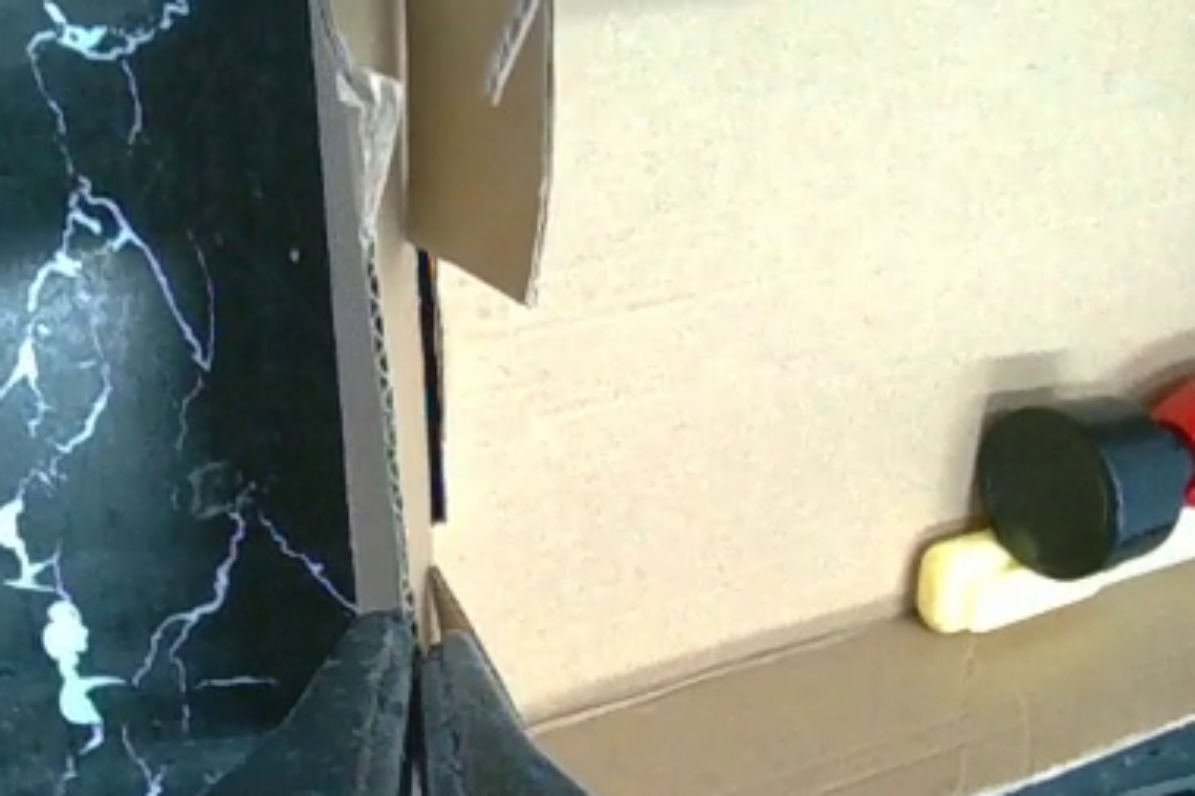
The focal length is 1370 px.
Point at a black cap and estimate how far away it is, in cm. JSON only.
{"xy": [1083, 464], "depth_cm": 30.9}
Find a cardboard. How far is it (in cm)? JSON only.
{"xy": [1073, 61], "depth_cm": 28.8}
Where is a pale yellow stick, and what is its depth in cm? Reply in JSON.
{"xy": [982, 589], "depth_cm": 33.2}
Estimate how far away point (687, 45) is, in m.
0.255
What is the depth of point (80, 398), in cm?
25.0
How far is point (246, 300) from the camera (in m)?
0.254
